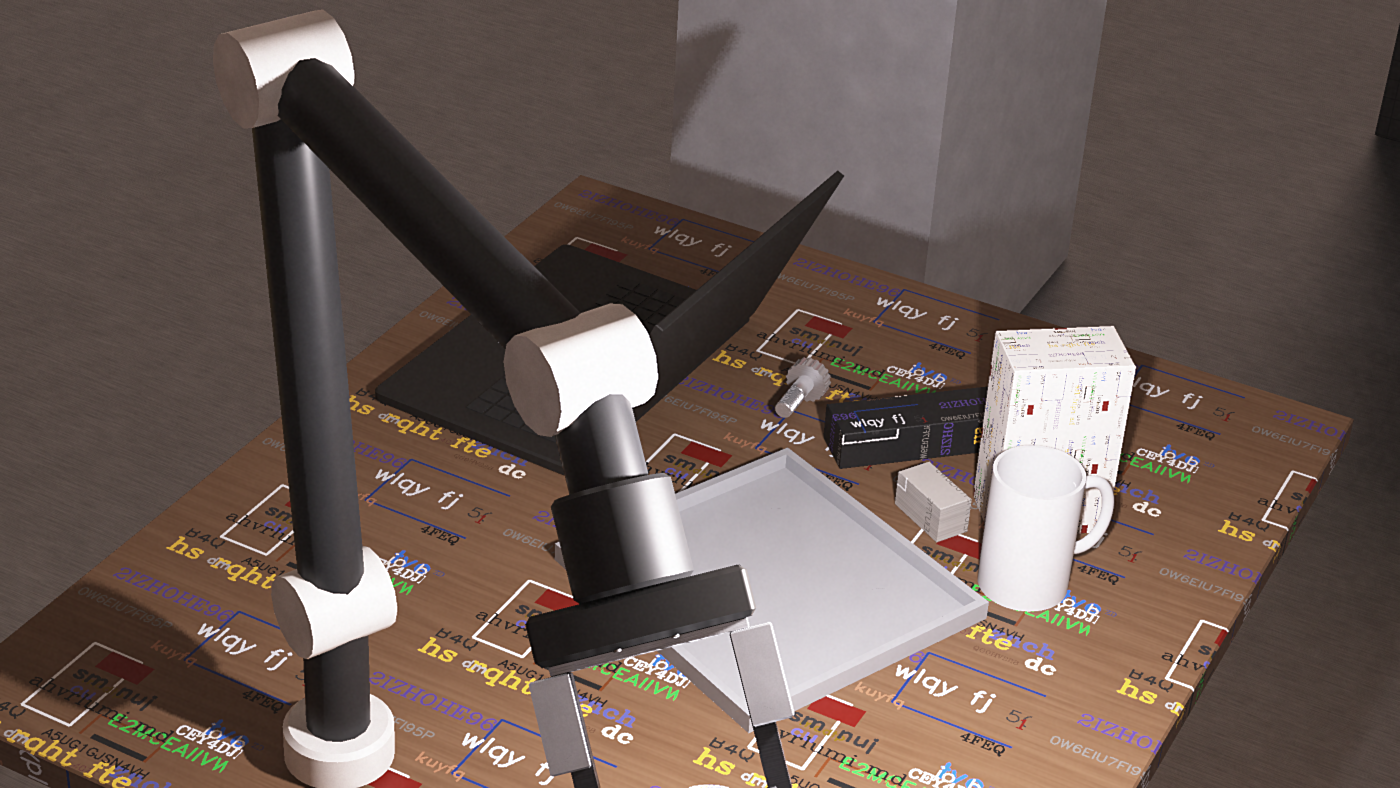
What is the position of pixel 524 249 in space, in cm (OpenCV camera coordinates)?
(-17.0, -14.0, 248.4)

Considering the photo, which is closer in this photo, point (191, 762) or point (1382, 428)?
point (191, 762)

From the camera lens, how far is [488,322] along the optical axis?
1.490 metres

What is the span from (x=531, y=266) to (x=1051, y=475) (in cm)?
69.6

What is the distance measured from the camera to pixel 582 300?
7.842 feet

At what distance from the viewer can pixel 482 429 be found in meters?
2.209

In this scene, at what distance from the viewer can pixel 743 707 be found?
6.299 feet

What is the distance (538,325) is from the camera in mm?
1470

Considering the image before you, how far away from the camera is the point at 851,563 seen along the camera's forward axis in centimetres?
209.5

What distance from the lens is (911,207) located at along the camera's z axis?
10.609 ft

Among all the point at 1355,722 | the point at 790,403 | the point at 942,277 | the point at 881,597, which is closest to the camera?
the point at 881,597

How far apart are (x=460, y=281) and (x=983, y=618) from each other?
704 millimetres

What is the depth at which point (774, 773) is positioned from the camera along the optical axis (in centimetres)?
145.0

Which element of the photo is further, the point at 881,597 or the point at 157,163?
the point at 157,163

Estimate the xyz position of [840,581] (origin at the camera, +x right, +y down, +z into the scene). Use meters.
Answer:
(0.114, 0.152, 2.075)

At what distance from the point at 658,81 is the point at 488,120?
0.318 m

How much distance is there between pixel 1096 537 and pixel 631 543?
29.29 inches
